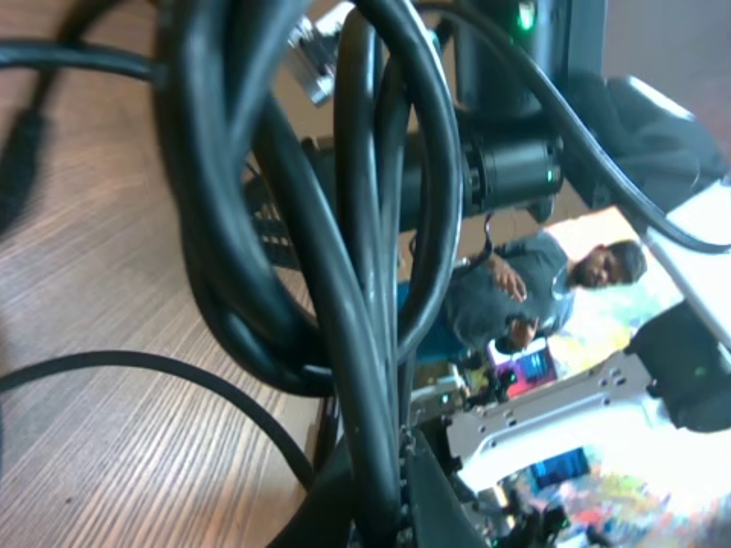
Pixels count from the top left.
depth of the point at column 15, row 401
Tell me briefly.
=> Approximately 25.2 centimeters.
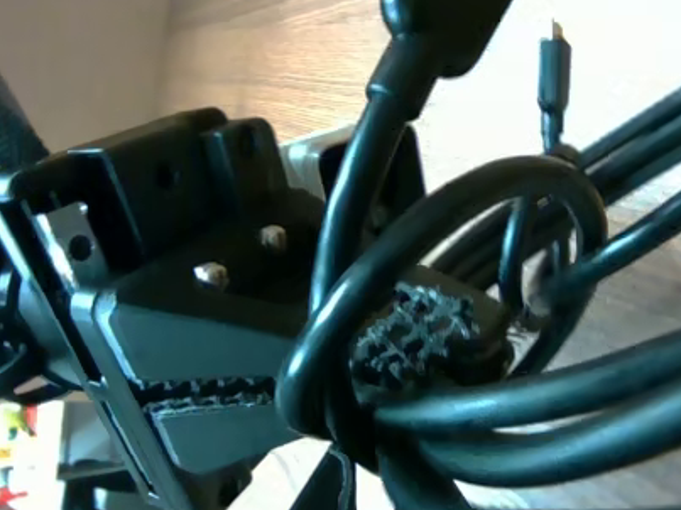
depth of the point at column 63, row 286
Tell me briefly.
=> Approximately 12.8 centimeters.
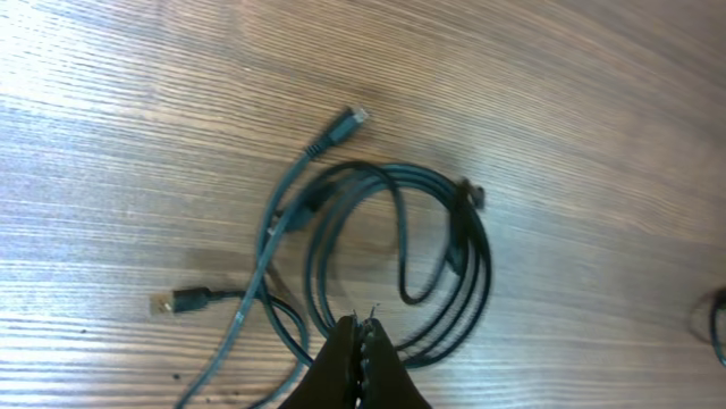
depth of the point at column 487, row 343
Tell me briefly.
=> Approximately 32.9 centimeters.
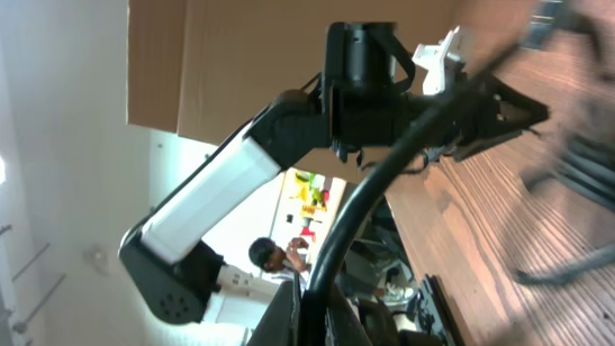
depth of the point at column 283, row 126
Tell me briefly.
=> Approximately 33.8 centimeters.
